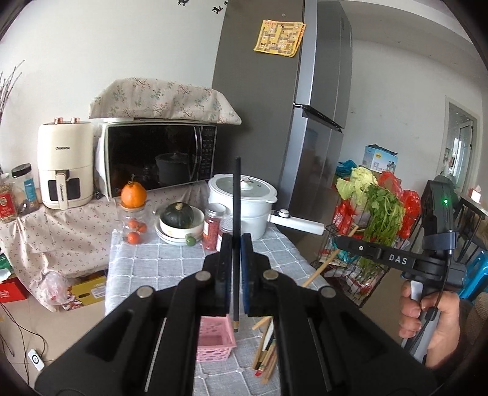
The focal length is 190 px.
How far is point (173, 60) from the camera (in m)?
0.749
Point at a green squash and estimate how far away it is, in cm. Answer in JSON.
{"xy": [178, 215], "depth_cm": 55.5}
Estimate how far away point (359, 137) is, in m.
2.359
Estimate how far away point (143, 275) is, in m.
0.414
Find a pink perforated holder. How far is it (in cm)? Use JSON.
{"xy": [216, 336], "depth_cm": 30.0}
